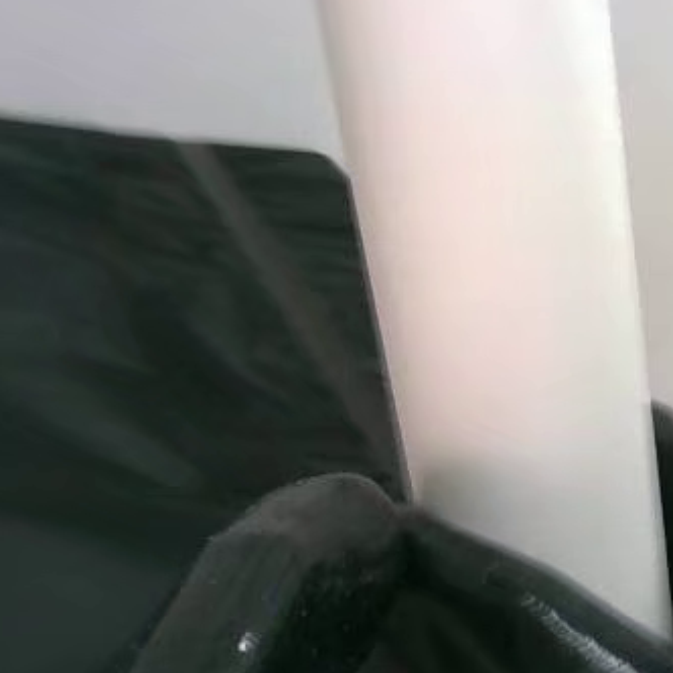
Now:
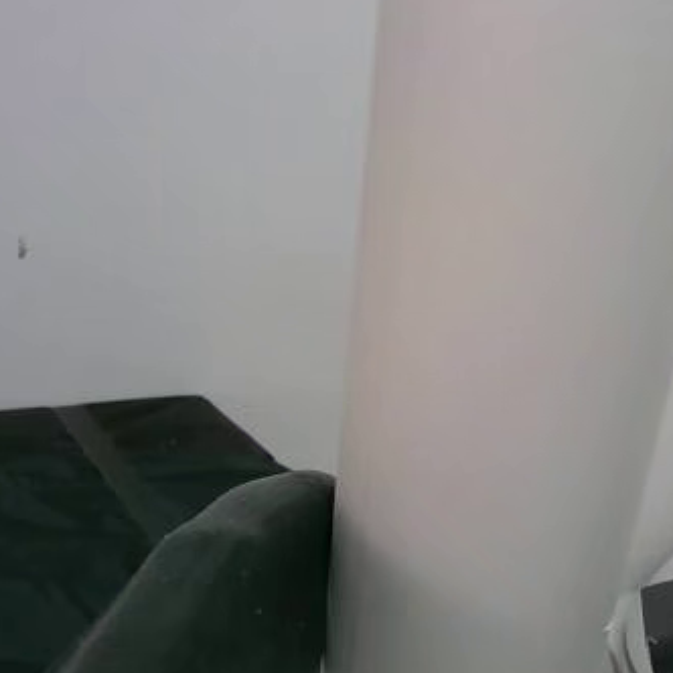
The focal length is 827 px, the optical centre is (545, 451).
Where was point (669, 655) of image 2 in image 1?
moved
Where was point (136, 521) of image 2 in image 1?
[252, 266]
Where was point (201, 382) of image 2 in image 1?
[329, 136]
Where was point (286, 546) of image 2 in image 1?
on the gripper
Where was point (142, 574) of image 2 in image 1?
on the gripper
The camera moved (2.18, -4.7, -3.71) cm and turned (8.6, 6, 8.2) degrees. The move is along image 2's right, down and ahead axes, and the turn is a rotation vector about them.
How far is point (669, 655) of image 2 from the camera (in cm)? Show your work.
Same point in image 1: it moved, so can't triangulate
Estimated depth ≈ 12.1 cm
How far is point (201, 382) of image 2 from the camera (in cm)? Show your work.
Same point in image 1: (329, 136)
Lens distortion: small
Without the rotation = (329, 136) rotated by (-8.6, -6, -8.2) degrees = (211, 302)
Parallax in y = 302 - 382 = -80 px
Pixels from centre = 302 - 451 = -149 px
Depth = (focal length × move down - pixels from centre × move ahead) / parallax = (827 × (-4.7) - (-149) × (-3.71)) / (-80) = (-3886.9 - 552.79) / (-80) = -4439.69 / (-80) = 55.5 cm
